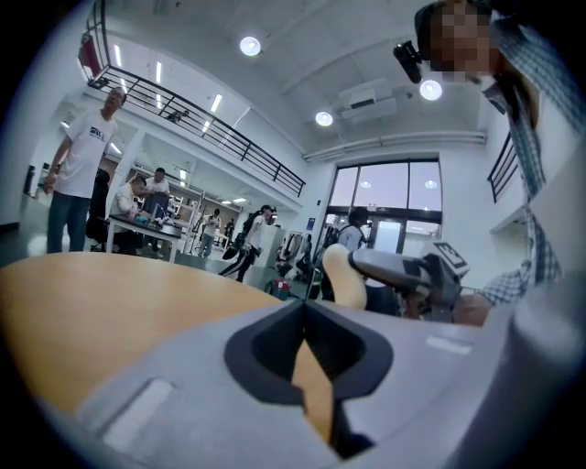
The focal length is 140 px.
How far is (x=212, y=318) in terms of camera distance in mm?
290

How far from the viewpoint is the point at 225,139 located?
2688 mm

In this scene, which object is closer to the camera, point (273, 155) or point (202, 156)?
point (202, 156)

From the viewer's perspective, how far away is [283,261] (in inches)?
145.14

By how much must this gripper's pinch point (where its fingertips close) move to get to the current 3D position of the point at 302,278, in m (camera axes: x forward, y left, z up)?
(3.257, -0.169, -1.080)

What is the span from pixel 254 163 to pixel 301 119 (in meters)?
2.141

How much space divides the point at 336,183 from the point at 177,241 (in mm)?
4139

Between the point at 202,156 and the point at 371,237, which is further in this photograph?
the point at 371,237

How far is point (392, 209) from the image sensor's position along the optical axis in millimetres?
2874

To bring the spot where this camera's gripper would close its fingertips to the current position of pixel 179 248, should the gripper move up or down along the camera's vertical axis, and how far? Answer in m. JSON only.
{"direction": "down", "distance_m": 0.317}

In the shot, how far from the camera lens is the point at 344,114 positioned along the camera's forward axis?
2.731 meters

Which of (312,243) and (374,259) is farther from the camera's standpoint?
(312,243)

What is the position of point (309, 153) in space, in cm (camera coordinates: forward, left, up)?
(441.2, -49.9, 276.3)

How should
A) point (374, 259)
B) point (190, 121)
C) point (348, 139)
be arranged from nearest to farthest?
point (374, 259), point (190, 121), point (348, 139)

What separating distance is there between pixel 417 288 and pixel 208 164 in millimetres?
3446

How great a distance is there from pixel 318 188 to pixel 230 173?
253.3cm

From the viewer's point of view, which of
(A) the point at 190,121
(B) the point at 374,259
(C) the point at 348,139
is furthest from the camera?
(C) the point at 348,139

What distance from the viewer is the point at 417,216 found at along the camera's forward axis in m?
2.480

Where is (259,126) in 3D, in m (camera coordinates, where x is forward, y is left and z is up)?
(3.297, 1.018, 3.007)

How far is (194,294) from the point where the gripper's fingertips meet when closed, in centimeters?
42.6

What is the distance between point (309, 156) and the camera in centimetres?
424.5

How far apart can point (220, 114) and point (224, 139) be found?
1083mm

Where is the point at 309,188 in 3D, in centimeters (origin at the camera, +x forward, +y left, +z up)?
(430.8, -46.1, 143.4)

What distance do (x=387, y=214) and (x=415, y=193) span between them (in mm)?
850

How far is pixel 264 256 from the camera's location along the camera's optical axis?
4073 millimetres

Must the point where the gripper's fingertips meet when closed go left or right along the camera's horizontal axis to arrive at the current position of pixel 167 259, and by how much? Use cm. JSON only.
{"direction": "left", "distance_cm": 201.4}

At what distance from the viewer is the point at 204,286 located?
0.431 metres
